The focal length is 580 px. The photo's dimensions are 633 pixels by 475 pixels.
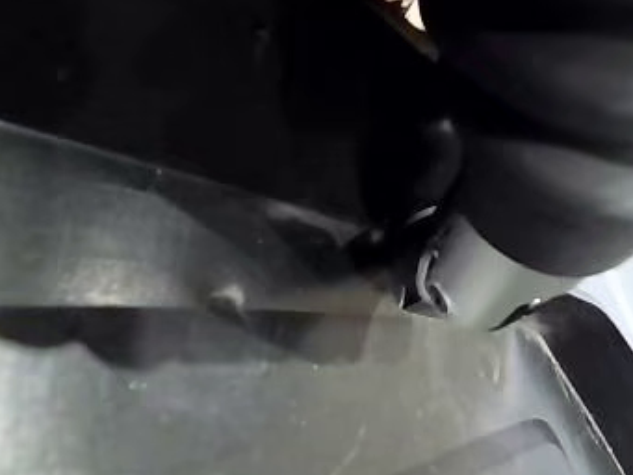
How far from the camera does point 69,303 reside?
0.287 ft

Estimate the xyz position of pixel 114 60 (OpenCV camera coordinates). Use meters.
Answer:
(-0.033, -0.029, 0.097)

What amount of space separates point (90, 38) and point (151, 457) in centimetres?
6.5

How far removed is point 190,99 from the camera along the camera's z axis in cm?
10.7

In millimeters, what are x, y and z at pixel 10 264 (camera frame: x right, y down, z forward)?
(-46, 4, 87)

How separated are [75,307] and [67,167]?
0.081 ft

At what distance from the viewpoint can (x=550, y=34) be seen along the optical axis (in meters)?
0.078

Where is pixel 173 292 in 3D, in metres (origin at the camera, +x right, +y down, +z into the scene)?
(-0.025, 0.010, 0.100)

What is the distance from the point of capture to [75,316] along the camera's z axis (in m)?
0.085

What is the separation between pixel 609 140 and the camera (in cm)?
8.3

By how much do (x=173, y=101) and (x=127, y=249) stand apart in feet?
0.092

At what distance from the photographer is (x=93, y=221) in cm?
9.7

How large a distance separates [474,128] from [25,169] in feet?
0.226

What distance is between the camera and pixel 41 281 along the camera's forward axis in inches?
3.49

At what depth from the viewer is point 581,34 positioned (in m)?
0.076

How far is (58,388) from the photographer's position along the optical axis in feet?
0.235
